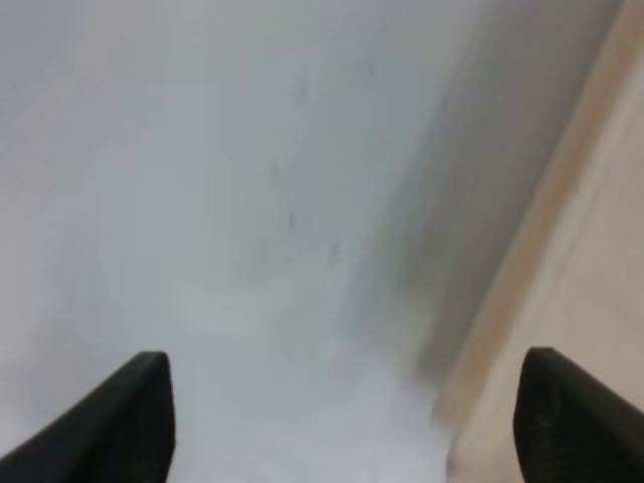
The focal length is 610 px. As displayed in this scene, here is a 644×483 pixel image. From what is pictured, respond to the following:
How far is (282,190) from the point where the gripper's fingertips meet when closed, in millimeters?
154

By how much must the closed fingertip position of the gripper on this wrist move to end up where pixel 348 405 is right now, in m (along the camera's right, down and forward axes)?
(0.007, 0.050, 0.184)

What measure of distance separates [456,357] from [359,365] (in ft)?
0.153

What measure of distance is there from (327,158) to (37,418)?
0.199 metres

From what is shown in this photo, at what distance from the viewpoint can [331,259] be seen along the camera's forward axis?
278 mm

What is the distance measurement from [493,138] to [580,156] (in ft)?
0.112

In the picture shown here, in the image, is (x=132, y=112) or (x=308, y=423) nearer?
(x=132, y=112)

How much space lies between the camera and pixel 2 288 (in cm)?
28.5

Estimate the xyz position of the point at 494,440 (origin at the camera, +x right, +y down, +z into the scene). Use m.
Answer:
(0.075, 0.087, 0.275)

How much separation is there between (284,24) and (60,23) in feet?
0.290

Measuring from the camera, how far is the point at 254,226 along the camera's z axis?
0.272 meters

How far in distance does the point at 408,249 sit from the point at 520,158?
0.201ft

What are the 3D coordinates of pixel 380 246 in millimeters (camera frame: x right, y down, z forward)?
(24, 0, 275)

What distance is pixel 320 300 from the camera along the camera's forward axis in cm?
28.6

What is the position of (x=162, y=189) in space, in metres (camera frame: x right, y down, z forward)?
(-0.072, -0.024, 0.267)

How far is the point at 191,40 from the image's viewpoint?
245mm

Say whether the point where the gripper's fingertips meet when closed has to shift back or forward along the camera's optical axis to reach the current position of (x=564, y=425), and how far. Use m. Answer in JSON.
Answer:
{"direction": "back", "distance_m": 0.021}

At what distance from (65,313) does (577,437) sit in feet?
0.824

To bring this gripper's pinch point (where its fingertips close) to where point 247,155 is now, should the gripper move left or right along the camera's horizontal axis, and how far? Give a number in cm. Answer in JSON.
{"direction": "left", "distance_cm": 3.8}

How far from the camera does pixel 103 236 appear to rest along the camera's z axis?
275 millimetres

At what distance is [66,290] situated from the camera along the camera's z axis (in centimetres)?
28.5

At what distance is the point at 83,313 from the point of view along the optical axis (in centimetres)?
28.9

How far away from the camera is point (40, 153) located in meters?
0.262

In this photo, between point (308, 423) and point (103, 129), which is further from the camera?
point (308, 423)
